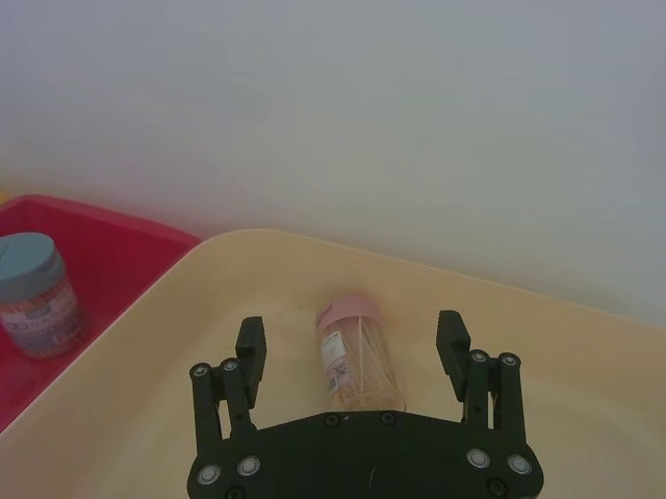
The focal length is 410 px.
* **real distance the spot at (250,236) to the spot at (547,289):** 221 millimetres
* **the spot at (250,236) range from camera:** 309 millimetres
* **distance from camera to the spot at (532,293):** 266 millimetres
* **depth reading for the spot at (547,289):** 293 millimetres
